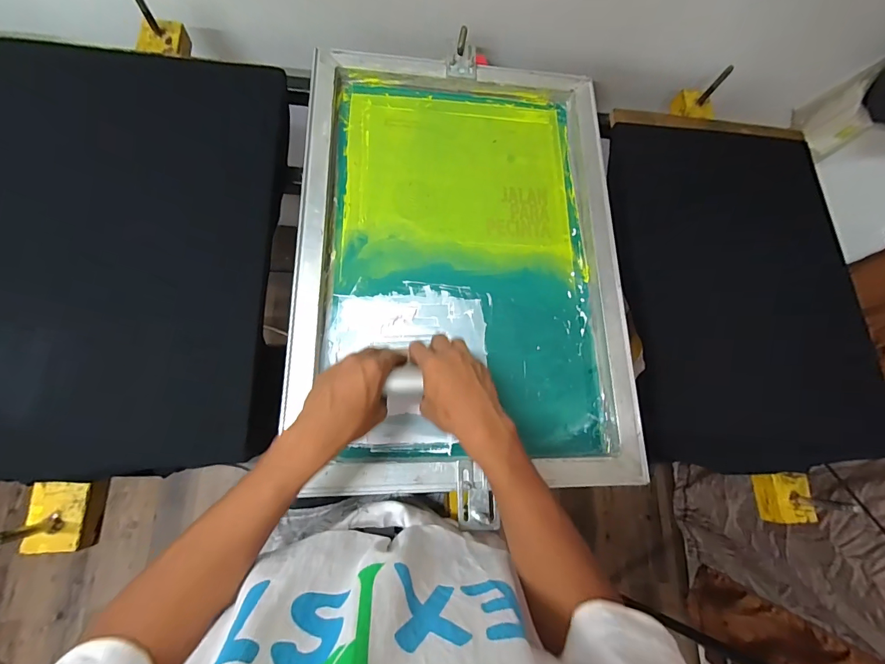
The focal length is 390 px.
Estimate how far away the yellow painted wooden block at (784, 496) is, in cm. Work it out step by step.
Edges: (753, 496), (811, 496)
Actual size ≈ 8.7 cm
Size in pixels = 811 − 753 = 58 px
Distance = focal length × actual size ÷ size in pixels = 390 × 8.7 ÷ 58 = 58.5 cm
